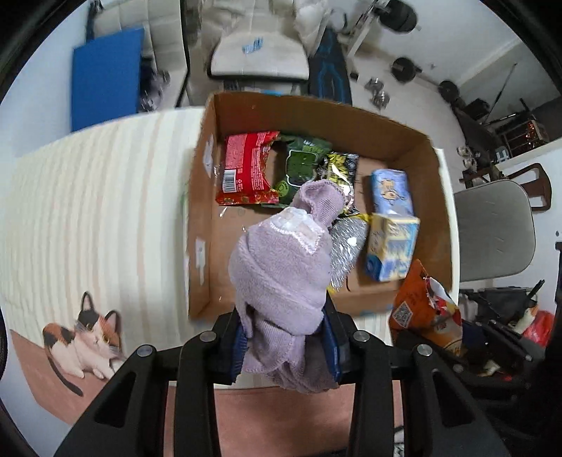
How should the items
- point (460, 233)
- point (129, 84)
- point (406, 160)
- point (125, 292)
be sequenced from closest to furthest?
point (125, 292), point (406, 160), point (129, 84), point (460, 233)

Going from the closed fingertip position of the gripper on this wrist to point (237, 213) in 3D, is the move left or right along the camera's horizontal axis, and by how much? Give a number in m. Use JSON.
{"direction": "left", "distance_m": 0.063}

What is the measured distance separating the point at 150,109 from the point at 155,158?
467mm

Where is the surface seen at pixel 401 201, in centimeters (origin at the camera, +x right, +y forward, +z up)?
(18.9, 30.1, 5.7)

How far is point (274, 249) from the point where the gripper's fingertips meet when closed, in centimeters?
5.5

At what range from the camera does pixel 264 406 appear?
10.99 inches

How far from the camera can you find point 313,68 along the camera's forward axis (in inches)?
39.62

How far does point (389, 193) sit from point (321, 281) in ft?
0.907

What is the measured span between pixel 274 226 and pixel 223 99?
0.238 metres

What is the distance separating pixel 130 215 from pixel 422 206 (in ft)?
1.495

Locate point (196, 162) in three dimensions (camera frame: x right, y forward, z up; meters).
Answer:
(-0.091, 0.208, 0.080)

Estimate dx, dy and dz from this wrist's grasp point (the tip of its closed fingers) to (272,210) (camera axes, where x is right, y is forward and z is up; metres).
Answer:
(-0.014, 0.176, 0.074)

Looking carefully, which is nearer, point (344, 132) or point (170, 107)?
point (344, 132)

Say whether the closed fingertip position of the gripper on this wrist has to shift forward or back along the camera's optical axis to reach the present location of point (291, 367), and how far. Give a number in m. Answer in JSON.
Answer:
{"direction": "back", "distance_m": 0.042}

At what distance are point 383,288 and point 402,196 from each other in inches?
5.98

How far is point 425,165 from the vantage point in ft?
0.873

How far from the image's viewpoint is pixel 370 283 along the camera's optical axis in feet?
1.035

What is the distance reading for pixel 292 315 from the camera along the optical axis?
8.3cm

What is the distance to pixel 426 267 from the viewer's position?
26.6 cm

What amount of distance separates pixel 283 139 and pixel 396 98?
5.543 ft

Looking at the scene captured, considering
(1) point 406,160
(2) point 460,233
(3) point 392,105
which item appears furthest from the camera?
(3) point 392,105

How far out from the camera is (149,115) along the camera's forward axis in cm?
29.6

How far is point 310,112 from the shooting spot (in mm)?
261

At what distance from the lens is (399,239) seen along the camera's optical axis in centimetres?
27.3

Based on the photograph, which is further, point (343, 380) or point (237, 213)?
point (237, 213)

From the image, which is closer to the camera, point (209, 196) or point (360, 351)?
point (360, 351)

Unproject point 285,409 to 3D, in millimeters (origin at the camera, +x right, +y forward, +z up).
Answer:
(6, 285, -296)
